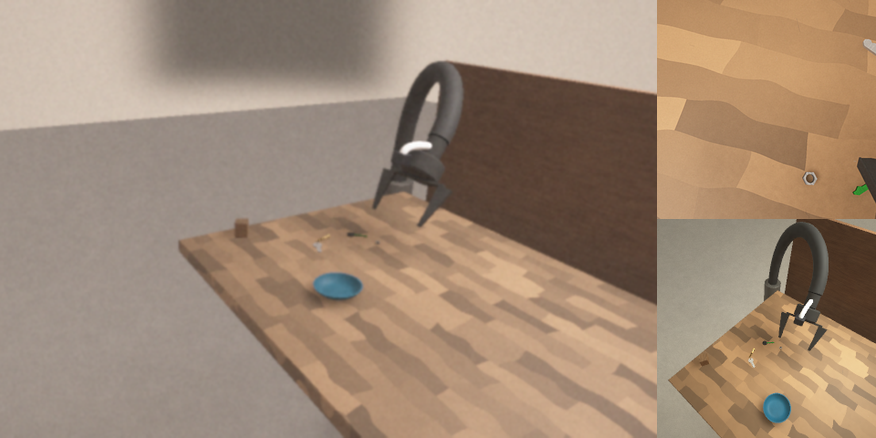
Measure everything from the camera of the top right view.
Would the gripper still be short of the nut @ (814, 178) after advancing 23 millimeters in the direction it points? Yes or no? yes
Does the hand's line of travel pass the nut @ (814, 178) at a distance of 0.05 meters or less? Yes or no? no
